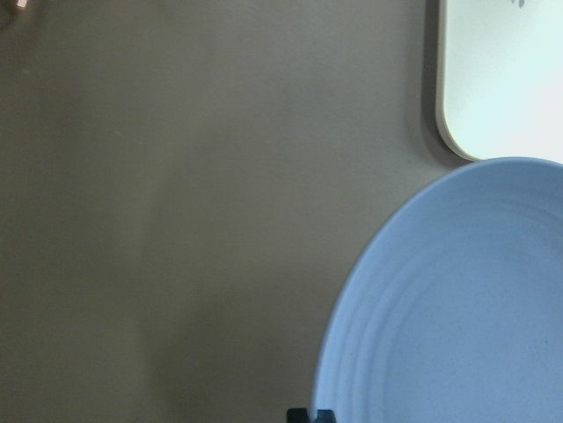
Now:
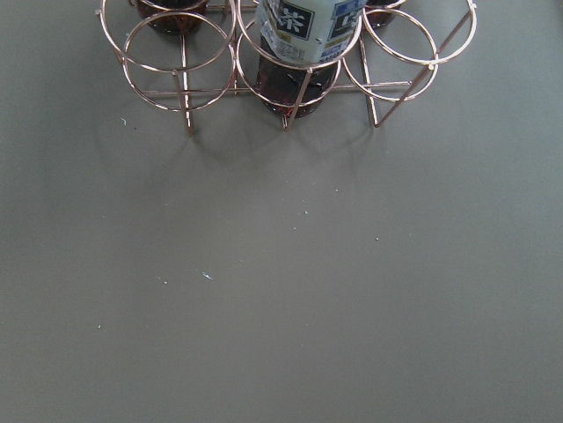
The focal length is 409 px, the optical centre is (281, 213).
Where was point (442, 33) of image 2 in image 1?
out of view
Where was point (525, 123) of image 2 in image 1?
[295, 114]
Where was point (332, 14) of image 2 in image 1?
out of view
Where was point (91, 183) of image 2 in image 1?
out of view
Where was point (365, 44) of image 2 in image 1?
out of view
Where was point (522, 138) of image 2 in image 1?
[282, 135]
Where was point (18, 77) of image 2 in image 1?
out of view
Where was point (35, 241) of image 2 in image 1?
out of view
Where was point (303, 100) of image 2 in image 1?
out of view
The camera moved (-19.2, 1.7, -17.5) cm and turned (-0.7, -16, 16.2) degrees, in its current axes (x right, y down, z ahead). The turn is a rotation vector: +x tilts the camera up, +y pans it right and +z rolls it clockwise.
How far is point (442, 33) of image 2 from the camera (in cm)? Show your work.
In image 1: out of view, so can't triangulate
Depth ≈ 43.0 cm
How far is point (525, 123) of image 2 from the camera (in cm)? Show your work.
In image 1: (295, 114)
Lens distortion: small
Corrected for the turn = (295, 114) rotated by (0.7, 16, -16.2) degrees = (381, 88)
Parallax in x = 381 - 525 = -144 px
Pixels from centre = 381 - 281 = 100 px
Depth = (focal length * move right - pixels from centre * move ahead) / parallax = (409 * (-19.2) - 100 * (-17.5)) / (-144) = (-7852.8 - (-1750)) / (-144) = -6102.8 / (-144) = 42.4 cm
